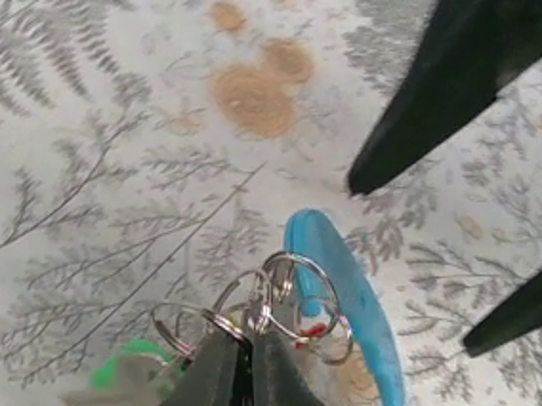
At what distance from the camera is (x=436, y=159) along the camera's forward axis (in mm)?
404

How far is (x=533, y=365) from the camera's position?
0.349m

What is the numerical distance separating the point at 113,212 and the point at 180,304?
48mm

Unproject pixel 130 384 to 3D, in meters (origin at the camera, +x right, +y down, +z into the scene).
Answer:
(-0.049, 0.064, 0.256)

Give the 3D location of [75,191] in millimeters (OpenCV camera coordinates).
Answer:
(-77, -4, 292)

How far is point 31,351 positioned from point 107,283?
0.040m

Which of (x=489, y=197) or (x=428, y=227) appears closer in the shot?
(x=428, y=227)

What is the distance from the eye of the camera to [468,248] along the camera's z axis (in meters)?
0.376

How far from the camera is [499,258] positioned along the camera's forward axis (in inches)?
14.99

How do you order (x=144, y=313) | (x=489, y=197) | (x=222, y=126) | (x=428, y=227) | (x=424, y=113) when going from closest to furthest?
(x=424, y=113)
(x=144, y=313)
(x=222, y=126)
(x=428, y=227)
(x=489, y=197)

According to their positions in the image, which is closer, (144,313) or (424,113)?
(424,113)

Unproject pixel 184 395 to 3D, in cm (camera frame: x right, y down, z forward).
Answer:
(-1.3, 2.8, 10.6)

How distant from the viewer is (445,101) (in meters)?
0.215

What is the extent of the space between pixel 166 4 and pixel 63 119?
9.9cm

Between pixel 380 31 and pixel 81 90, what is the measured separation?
19.9 centimetres

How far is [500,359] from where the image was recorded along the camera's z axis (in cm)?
34.2

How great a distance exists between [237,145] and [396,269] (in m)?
0.093

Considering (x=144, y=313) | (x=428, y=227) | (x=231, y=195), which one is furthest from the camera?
(x=428, y=227)

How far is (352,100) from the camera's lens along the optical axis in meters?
0.400

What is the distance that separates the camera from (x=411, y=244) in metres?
0.358

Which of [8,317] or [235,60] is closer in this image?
[8,317]

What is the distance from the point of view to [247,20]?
39.9 cm
